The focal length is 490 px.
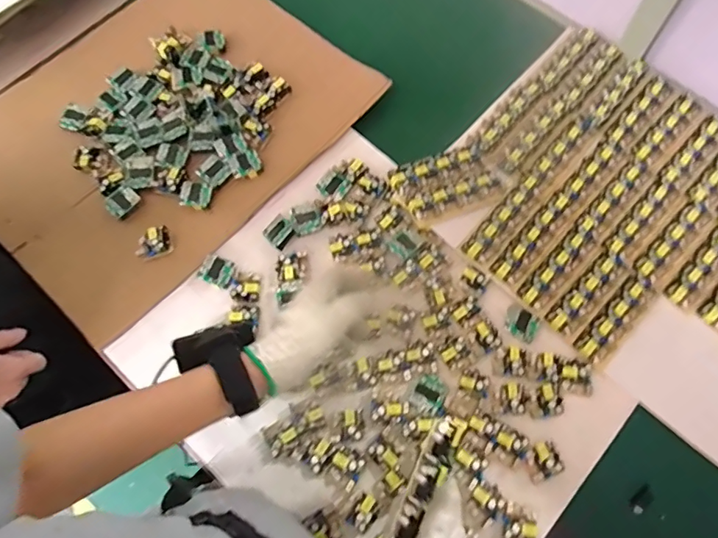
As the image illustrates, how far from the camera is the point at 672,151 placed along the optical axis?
63.5 centimetres

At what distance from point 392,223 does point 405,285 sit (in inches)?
3.30

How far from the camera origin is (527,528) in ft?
1.570

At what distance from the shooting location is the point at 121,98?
27.69 inches

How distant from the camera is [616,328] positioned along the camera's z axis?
0.552 metres

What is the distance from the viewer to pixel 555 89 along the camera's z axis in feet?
2.225

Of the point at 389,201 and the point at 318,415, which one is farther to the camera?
the point at 389,201

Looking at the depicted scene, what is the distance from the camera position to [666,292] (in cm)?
57.3

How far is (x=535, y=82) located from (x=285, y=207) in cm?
39.9

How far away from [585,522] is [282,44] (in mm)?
751

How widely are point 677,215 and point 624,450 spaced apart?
30.9 centimetres

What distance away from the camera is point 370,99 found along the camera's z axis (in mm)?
683

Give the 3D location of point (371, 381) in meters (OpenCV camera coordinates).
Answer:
(0.015, 0.127, 0.552)

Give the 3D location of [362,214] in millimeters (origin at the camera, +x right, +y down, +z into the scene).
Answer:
(5, -70, 624)

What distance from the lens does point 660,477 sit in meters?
0.506

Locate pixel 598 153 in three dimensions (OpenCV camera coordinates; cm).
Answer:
(32.7, -15.8, 64.2)

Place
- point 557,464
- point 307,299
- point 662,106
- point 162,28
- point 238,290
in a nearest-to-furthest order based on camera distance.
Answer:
point 307,299 → point 557,464 → point 238,290 → point 662,106 → point 162,28

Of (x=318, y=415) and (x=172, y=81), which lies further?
(x=172, y=81)

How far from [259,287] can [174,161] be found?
213mm

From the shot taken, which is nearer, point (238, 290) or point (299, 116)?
point (238, 290)

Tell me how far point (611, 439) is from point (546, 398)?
3.23 inches

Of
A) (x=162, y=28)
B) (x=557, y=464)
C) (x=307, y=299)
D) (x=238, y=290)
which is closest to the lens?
(x=307, y=299)

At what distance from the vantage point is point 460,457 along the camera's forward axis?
51.7 centimetres
